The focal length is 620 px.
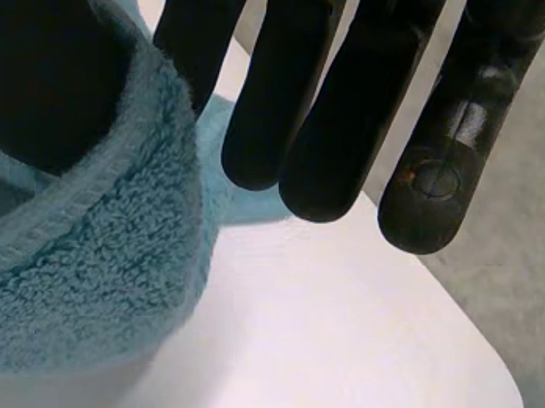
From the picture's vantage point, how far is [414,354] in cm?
48.6

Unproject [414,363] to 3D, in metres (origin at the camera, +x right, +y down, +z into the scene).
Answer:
(0.108, 0.122, 0.475)

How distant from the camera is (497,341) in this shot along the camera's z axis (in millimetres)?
667

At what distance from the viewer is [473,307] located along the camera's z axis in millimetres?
667

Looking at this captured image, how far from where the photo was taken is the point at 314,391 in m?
0.338

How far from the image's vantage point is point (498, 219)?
2.104ft

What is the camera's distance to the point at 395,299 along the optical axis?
0.533 m

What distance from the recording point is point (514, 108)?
24.16 inches

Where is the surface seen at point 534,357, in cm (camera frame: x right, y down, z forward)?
(27.5, 16.2, 65.9)

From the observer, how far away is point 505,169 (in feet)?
2.062

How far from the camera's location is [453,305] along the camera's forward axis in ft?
2.154
